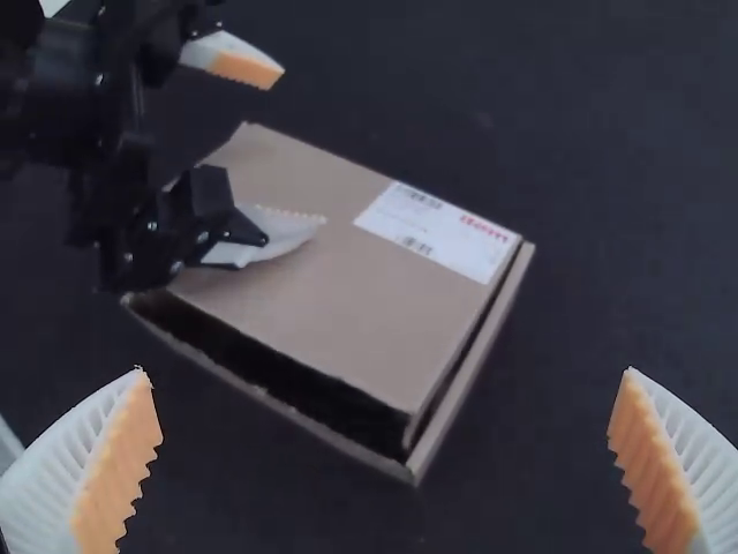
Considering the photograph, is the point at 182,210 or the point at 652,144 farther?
the point at 652,144

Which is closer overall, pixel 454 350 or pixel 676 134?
pixel 454 350

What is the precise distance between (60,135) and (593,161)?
35.9cm

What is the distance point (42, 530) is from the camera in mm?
82

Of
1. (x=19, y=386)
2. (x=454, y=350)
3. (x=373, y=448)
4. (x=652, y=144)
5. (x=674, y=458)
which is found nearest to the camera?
(x=674, y=458)

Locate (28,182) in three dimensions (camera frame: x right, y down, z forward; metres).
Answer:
(-0.302, -0.093, 0.464)

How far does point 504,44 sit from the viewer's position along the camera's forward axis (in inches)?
19.13

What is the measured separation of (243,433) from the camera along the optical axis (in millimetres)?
372

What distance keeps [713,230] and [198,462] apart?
1.282 feet

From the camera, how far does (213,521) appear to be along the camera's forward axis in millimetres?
351

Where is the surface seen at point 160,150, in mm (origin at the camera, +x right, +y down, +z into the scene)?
(-170, -110, 463)

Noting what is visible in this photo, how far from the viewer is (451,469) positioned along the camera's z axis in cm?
35.6

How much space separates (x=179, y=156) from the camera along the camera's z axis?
459 mm

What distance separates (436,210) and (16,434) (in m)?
0.33

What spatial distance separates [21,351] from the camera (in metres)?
0.40

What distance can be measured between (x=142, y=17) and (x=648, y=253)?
0.35 meters

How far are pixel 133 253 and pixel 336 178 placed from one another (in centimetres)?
12.3

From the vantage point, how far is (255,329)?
287 mm

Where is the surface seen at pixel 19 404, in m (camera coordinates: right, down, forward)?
(-0.261, 0.083, 0.386)

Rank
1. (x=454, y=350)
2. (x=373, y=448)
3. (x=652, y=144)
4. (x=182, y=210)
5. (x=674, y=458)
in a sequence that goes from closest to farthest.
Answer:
1. (x=674, y=458)
2. (x=182, y=210)
3. (x=454, y=350)
4. (x=373, y=448)
5. (x=652, y=144)

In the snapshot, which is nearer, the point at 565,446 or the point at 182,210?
the point at 182,210

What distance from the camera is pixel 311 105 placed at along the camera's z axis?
469mm

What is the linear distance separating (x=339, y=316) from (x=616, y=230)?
0.738 feet
